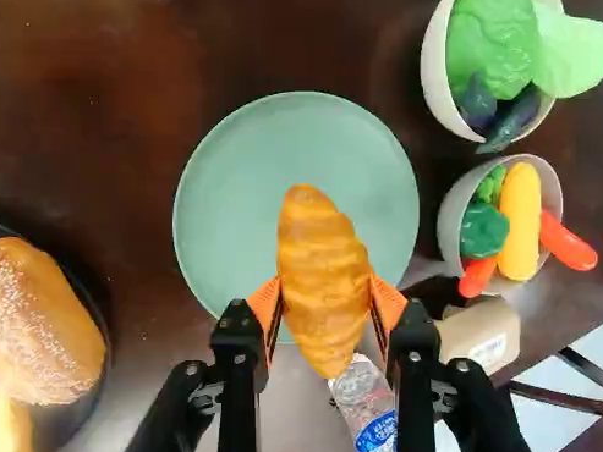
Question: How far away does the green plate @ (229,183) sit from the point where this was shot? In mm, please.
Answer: 276 mm

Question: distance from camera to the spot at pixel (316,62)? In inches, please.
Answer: 11 in

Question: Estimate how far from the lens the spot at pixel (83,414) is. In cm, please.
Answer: 27 cm

